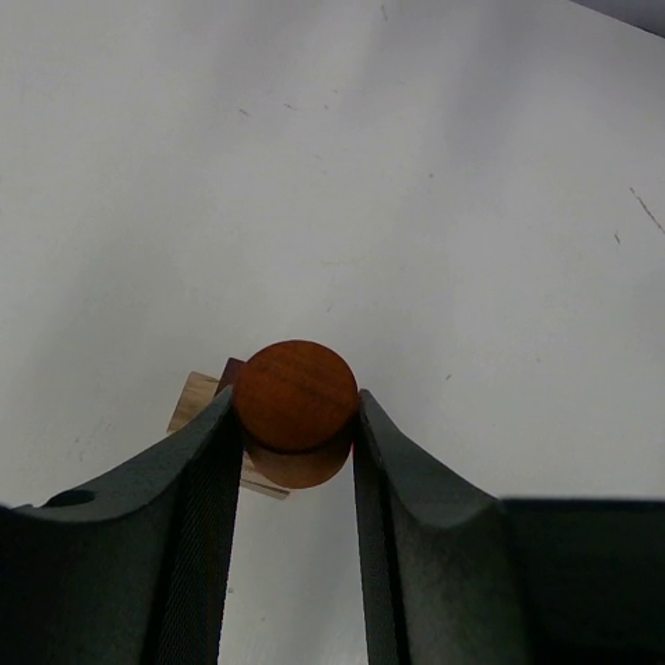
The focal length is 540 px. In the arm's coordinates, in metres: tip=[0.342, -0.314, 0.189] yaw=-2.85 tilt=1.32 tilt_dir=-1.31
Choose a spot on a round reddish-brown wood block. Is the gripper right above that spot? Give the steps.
Round reddish-brown wood block: at (297, 395)
Going straight down, the gripper lands at: (297, 400)
Offset right in the picture ≈ -0.002 m
Offset up in the picture ≈ -0.006 m
Picture right, in the arm's axes = (cos(yaw), sin(yaw)) = (cos(-2.85), sin(-2.85)) = (-0.958, -0.287)
Picture up, in the arm's axes = (-sin(yaw), cos(yaw)) = (0.287, -0.958)
Move = offset right × picture right + offset up × picture up = -0.002 × (-0.958, -0.287) + (-0.006) × (0.287, -0.958) = (0.000, 0.006) m
Goal = tip + move = (0.342, -0.314) + (0.000, 0.006) = (0.342, -0.308) m
Length of the move = √(0.000² + 0.006²) = 0.006 m
Lined up (within 0.02 m)? 0.006 < 0.02, so yes
